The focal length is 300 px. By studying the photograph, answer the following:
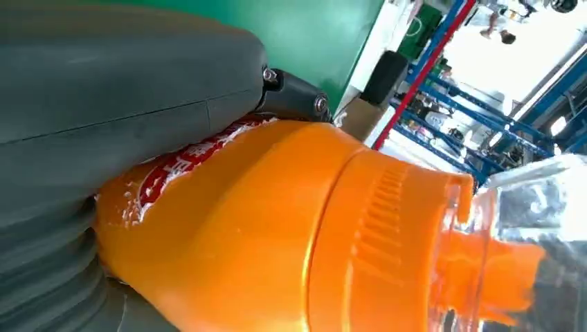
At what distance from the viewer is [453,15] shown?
78.68 inches
